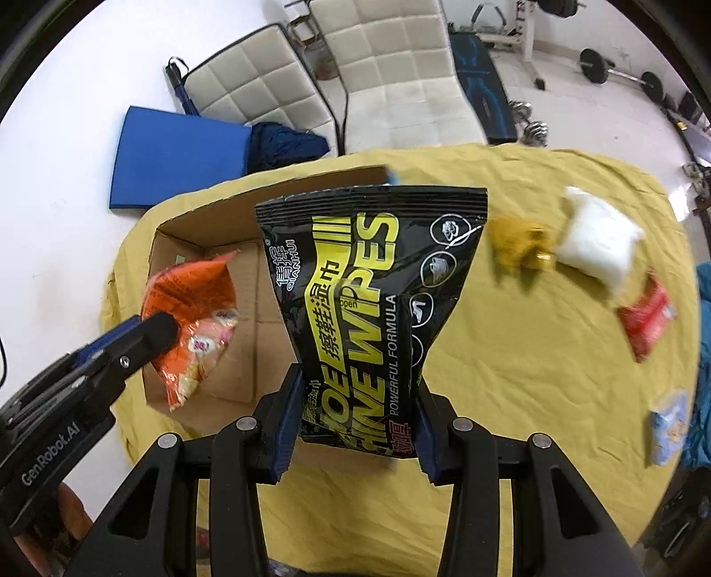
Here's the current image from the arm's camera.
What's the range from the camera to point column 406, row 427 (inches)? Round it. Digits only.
4
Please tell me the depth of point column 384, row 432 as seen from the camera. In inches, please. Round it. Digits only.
4
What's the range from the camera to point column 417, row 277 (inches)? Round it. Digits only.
3
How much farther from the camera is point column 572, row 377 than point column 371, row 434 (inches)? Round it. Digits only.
5
